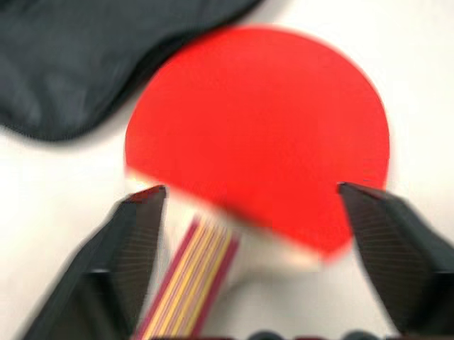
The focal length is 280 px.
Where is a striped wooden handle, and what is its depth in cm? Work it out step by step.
Pixel: (188, 290)
Edges: (165, 276), (213, 299)
Apparent span = √((213 − 165)² + (299 − 276)²) = 53 px
Actual span ≈ 2.6 cm
Distance from the camera = focal length × actual span / apparent span = 280 × 2.6 / 53 = 13.7 cm
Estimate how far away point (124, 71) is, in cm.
18.4
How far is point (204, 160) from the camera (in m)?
0.167
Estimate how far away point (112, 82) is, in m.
0.181
